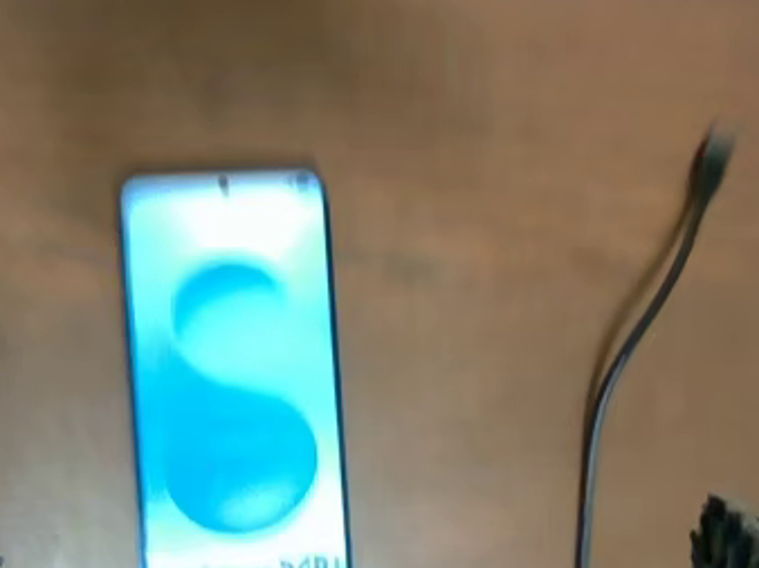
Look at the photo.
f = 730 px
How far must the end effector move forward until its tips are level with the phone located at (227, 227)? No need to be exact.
Something like 18 centimeters.
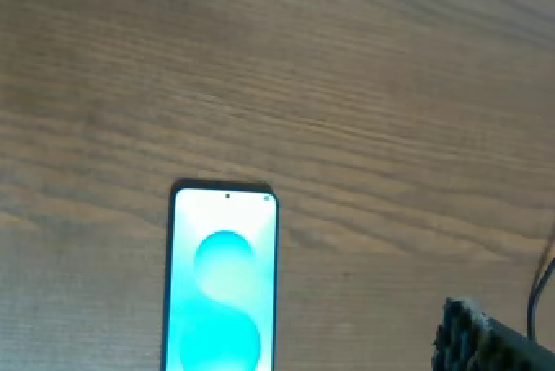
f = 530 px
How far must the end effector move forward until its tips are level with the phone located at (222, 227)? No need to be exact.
Something like 22 centimeters.
